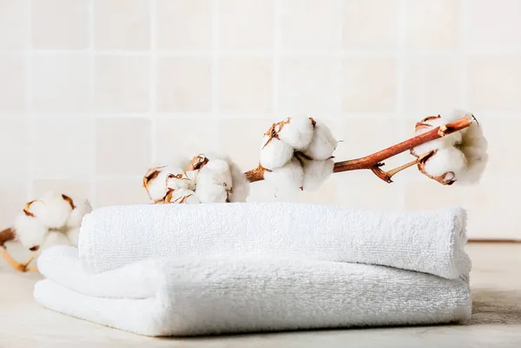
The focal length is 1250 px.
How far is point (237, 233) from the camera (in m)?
0.848
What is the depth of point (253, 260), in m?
0.823
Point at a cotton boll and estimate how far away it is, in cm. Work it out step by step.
Position in the image: (473, 154)
Opposite edges: (471, 183), (476, 123)
Apparent size = sqrt((476 - 471)^2 + (183 - 123)^2) = 60 px
True size: about 4.6 cm
Depth = focal length * true size / apparent size = 1250 * 4.6 / 60 = 95.8 cm
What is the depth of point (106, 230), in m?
0.856
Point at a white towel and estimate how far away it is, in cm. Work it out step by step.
Position in the image: (246, 295)
Opposite edges: (34, 291), (468, 298)
Apparent size = sqrt((468 - 34)^2 + (298 - 291)^2) = 434 px
True size: about 28.9 cm
Depth = focal length * true size / apparent size = 1250 * 28.9 / 434 = 83.2 cm
